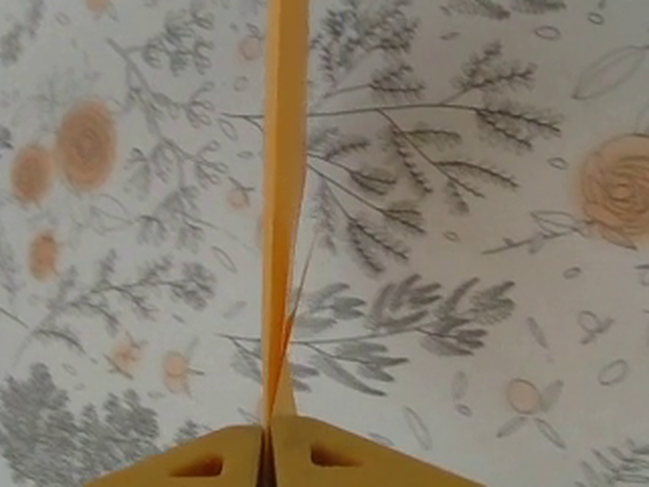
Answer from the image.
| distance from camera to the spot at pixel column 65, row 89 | 14 inches |
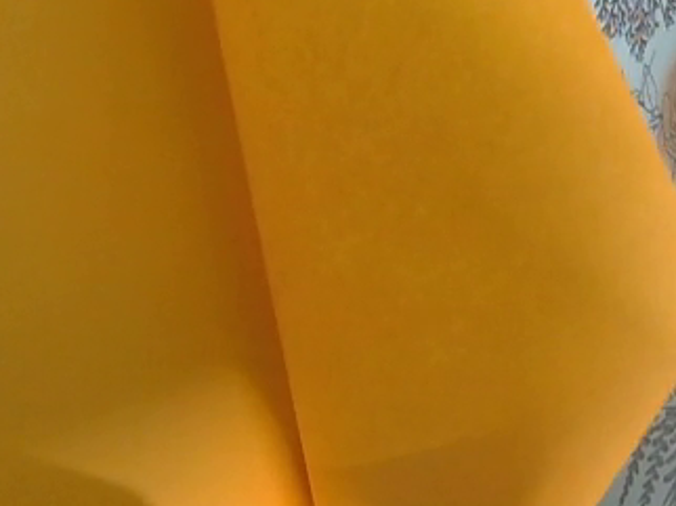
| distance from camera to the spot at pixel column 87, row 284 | 3 inches |
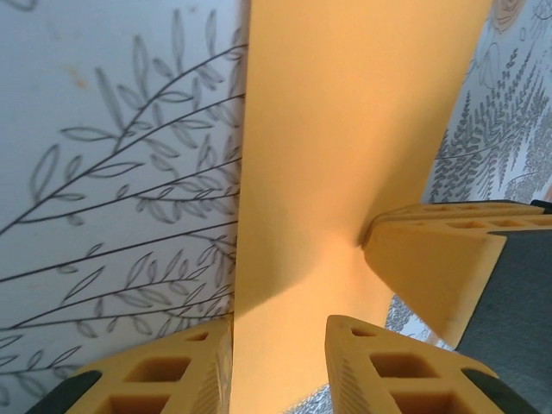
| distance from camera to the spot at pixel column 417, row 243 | 4 inches |
